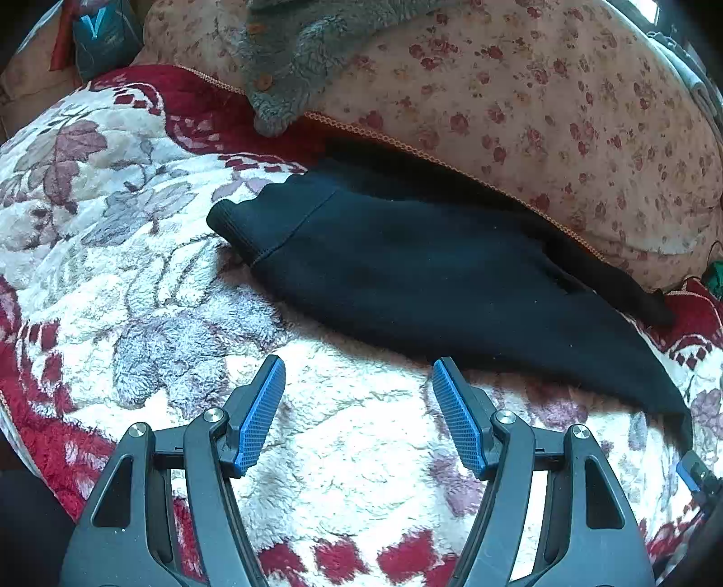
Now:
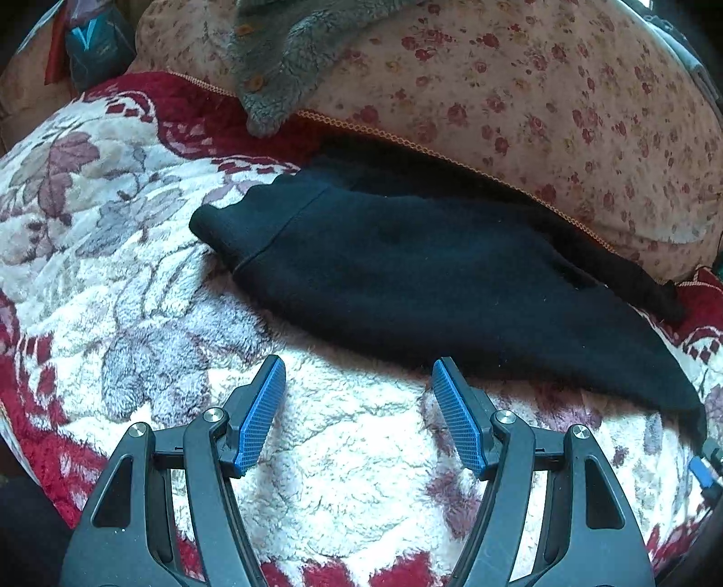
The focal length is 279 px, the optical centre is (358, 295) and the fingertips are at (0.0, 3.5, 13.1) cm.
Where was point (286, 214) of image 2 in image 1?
[300, 213]
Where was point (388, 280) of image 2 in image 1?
[392, 282]
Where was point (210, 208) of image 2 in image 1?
[228, 203]
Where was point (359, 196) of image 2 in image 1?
[366, 199]
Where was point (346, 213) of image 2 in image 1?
[355, 215]
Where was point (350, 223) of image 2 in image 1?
[358, 225]
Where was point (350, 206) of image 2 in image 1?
[358, 208]
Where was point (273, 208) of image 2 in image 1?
[287, 207]
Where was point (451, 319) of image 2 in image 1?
[451, 322]
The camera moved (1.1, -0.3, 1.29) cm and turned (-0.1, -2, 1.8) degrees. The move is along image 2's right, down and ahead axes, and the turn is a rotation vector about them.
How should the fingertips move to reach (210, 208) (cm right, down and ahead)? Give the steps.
Match in image 1: (228, 203)
Lens distortion: too large to triangulate
Depth ≈ 14.5 cm
Right of the camera ≈ -8.9 cm
Down from the camera ≈ -5.3 cm
Offset = (right, down, depth) - fingertips = (-8.9, -5.3, 14.5) - (0.0, 3.5, 13.1) = (-8.9, -8.8, 1.4) cm
Between the fingers? no
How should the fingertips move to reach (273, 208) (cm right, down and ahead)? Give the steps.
Match in image 1: (287, 207)
Lens distortion: too large to triangulate
Depth ≈ 15.9 cm
Right of the camera ≈ -5.2 cm
Down from the camera ≈ -5.4 cm
Offset = (right, down, depth) - fingertips = (-5.2, -5.4, 15.9) - (0.0, 3.5, 13.1) = (-5.2, -8.9, 2.8) cm
Between the fingers? no
